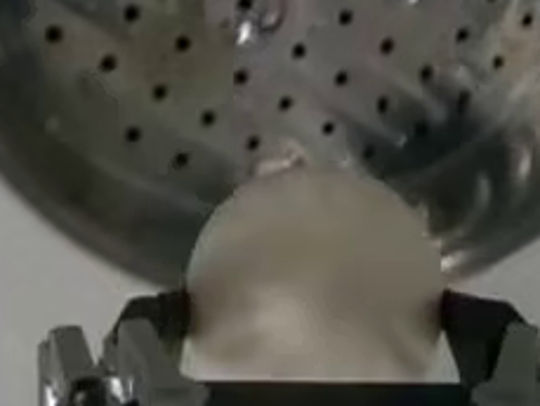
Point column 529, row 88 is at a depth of 361 millimetres.
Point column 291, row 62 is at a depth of 335 millimetres.
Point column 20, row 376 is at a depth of 548 millimetres.
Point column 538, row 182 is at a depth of 318 millimetres.
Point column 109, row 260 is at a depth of 274 millimetres.
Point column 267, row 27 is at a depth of 325 millimetres.
